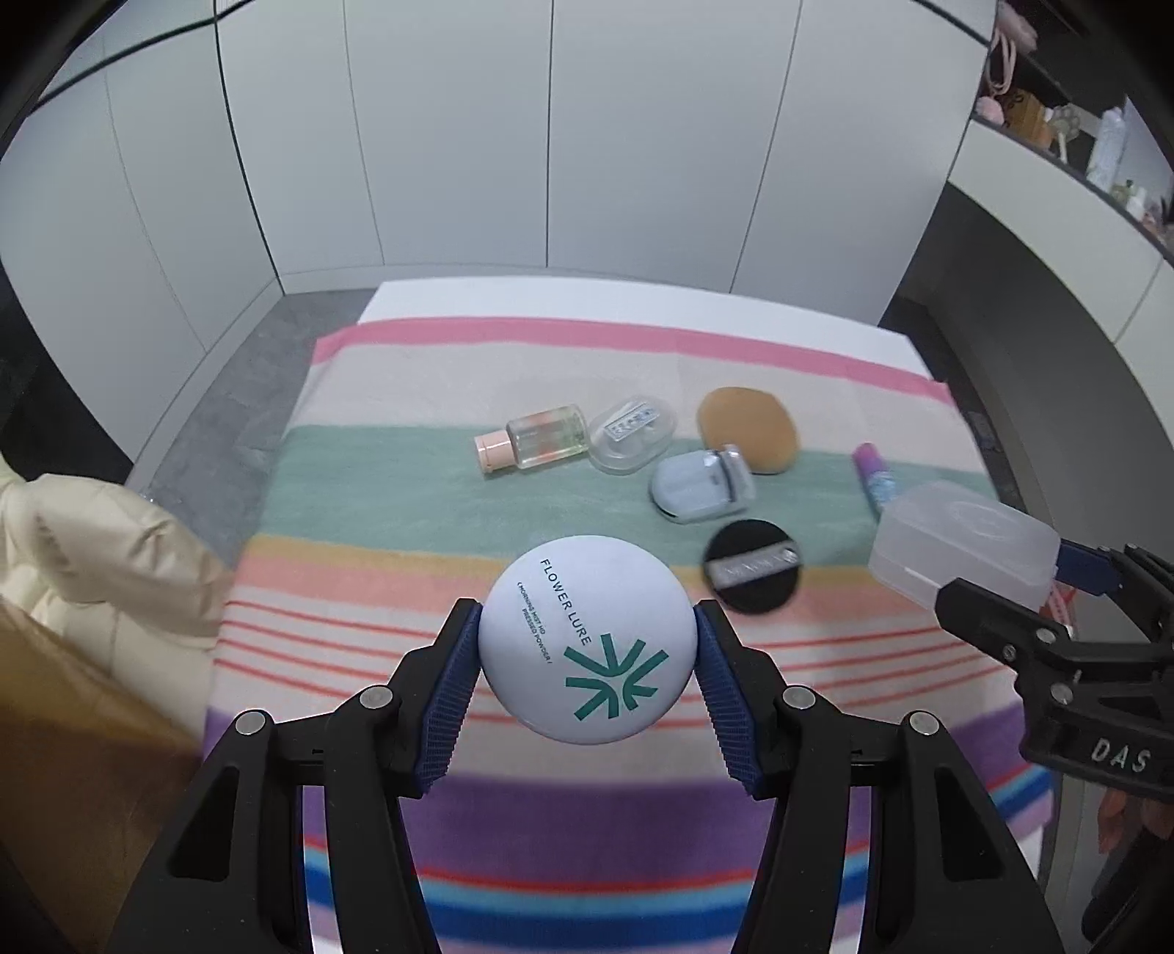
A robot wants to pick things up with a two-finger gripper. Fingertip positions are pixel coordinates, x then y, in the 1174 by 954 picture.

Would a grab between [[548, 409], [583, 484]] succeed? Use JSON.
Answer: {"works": true}

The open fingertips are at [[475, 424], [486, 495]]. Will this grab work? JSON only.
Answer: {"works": false, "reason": "off_balance"}

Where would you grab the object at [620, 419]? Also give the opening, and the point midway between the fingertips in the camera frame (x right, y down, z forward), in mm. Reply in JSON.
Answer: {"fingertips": [[540, 403], [558, 494]], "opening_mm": 67, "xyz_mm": [-20, -29, 257]}

